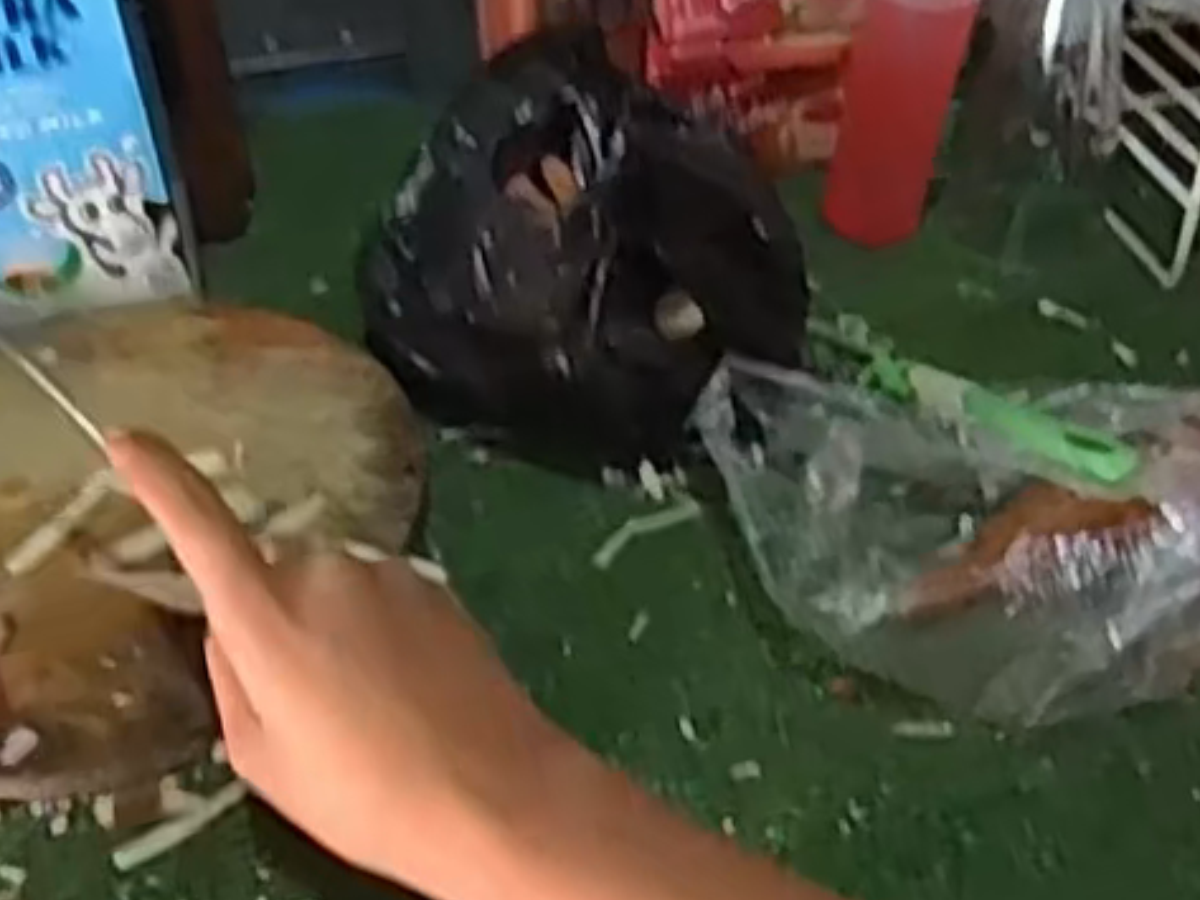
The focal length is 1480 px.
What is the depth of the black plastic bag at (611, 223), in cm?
57.5
